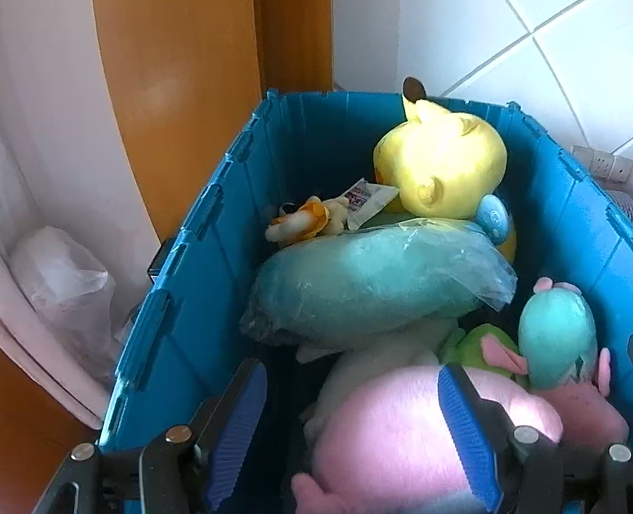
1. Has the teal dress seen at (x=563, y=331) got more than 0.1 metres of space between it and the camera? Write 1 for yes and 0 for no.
1
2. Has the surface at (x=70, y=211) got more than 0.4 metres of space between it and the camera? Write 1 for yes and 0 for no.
1
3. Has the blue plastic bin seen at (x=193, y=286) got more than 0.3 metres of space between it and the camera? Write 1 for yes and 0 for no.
0
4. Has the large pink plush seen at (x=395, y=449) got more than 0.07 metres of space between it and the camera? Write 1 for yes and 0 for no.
1
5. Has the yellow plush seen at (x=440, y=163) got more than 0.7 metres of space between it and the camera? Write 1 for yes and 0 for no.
0
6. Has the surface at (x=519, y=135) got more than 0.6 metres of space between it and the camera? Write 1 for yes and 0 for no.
0
